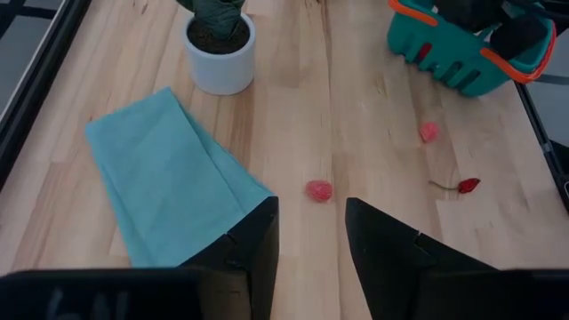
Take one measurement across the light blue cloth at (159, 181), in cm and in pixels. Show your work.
True size ≈ 14.3 cm
Opposite edges: (112, 203), (227, 151)
Size in pixels = √((227 − 112)² + (203 − 151)²) = 126 px
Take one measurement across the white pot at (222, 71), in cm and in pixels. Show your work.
True size ≈ 8.3 cm
Opposite edges: (188, 57), (253, 52)
Size in pixels = √((253 − 188)² + (57 − 52)²) = 65 px
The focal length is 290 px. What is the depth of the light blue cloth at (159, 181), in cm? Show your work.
Distance from the camera = focal length × true size ÷ size in pixels = 290 × 14.3 ÷ 126 = 32.9 cm
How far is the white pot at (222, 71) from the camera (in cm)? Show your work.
Distance from the camera = focal length × true size ÷ size in pixels = 290 × 8.3 ÷ 65 = 37.0 cm
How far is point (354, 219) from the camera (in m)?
0.095
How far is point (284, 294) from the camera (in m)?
0.313
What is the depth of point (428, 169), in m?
0.404
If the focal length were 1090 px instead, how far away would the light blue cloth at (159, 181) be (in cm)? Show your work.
Distance from the camera = focal length × true size ÷ size in pixels = 1090 × 14.3 ÷ 126 = 123.7 cm
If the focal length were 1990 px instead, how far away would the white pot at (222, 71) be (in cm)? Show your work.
Distance from the camera = focal length × true size ÷ size in pixels = 1990 × 8.3 ÷ 65 = 254.1 cm
